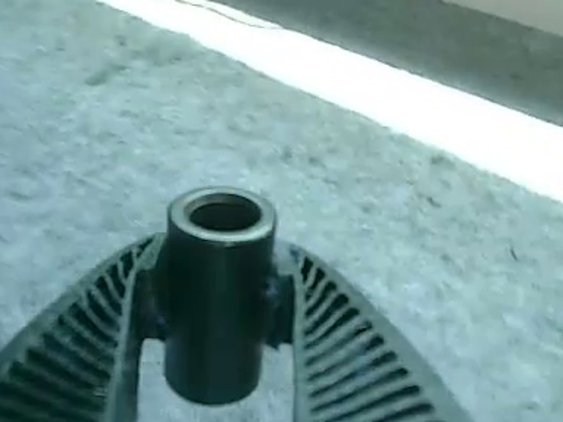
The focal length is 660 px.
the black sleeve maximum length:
4 cm
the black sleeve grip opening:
2 cm
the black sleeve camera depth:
11 cm
